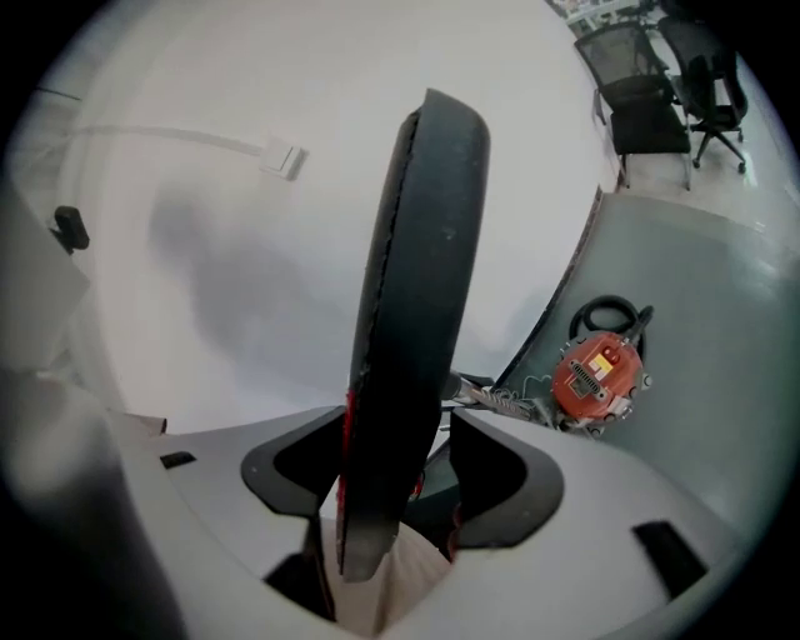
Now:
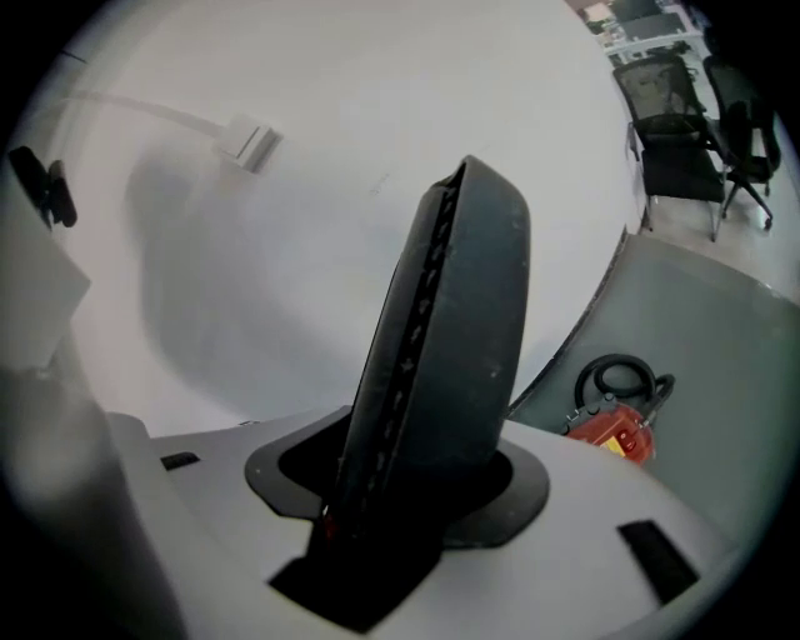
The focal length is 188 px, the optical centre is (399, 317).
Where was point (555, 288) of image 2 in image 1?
[535, 246]
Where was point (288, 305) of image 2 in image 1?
[325, 279]
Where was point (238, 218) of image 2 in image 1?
[281, 217]
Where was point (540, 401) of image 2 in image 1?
[540, 350]
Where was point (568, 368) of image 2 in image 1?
[561, 317]
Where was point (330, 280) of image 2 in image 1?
[356, 256]
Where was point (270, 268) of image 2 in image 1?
[310, 252]
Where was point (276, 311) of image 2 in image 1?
[317, 285]
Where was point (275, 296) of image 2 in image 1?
[315, 273]
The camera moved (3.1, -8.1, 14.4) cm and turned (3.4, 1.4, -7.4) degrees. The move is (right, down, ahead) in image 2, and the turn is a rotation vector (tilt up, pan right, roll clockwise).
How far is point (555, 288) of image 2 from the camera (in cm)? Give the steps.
Same point in image 1: (535, 246)
Lens distortion: too large to triangulate
Depth by eye: about 57.7 cm
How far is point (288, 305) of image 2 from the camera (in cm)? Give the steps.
Same point in image 1: (325, 279)
Lens distortion: too large to triangulate
Depth by eye: about 37.7 cm
